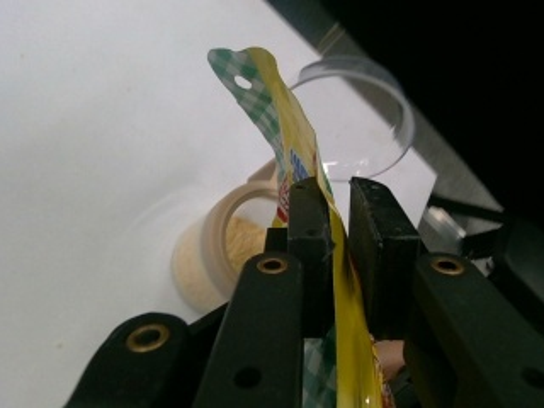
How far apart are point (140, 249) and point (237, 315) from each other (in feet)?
0.780

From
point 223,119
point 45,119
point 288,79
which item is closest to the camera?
point 45,119

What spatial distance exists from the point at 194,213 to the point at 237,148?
0.246 ft

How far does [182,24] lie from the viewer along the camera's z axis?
354 mm

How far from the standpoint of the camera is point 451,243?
59.76 inches

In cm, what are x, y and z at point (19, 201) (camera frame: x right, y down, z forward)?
(-16.6, -0.2, 25.4)

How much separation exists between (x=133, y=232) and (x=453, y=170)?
1547mm

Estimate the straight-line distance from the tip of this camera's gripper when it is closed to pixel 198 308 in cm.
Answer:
20.0

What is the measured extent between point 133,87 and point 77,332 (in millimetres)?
192

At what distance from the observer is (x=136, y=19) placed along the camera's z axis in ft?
1.093

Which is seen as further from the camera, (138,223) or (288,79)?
(288,79)

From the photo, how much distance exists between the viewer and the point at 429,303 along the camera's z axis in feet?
0.213

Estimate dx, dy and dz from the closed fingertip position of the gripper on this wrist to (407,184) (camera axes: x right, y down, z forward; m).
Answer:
(0.145, -0.031, 0.323)

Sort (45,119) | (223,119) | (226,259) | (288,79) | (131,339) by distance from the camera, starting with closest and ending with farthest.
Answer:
(131,339) → (226,259) → (45,119) → (223,119) → (288,79)

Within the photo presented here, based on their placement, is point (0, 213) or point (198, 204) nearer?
point (0, 213)

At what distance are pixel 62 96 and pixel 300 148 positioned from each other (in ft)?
0.760

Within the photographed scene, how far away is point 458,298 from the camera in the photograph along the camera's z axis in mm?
62

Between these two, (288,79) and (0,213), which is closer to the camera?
(0,213)

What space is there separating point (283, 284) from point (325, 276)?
1.6 centimetres

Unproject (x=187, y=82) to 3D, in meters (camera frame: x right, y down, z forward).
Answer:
(-0.075, -0.110, 0.339)

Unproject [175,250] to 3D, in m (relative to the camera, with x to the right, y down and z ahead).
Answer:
(-0.073, 0.036, 0.289)

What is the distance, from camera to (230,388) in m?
0.048

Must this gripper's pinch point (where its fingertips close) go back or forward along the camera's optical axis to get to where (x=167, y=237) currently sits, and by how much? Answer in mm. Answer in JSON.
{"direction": "forward", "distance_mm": 179}

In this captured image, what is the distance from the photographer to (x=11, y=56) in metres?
0.278

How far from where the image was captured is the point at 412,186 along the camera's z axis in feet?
1.439

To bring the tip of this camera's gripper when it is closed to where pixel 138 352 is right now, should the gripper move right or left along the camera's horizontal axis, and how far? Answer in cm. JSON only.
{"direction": "left", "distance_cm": 3.8}

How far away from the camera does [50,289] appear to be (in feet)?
0.813
